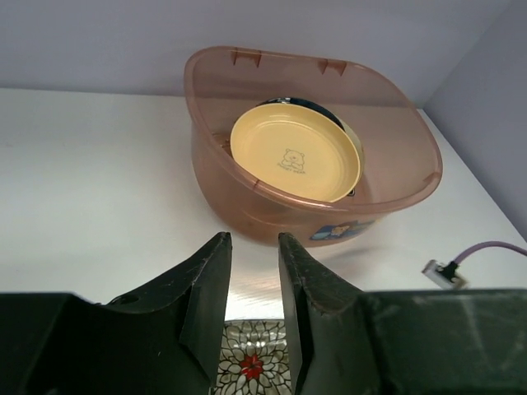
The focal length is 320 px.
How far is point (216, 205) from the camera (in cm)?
49.4
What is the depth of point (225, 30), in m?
0.577
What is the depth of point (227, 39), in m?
0.591
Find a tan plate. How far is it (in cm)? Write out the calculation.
Pixel: (295, 150)
Endpoints: (237, 120), (358, 180)
Apparent size = √((358 − 237)² + (180 − 120)²) = 135 px
True size ≈ 19.7 cm
Distance = focal length × true size / apparent size = 320 × 19.7 / 135 = 46.7 cm
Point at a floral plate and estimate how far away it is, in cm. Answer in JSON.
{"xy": [253, 368], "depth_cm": 39.0}
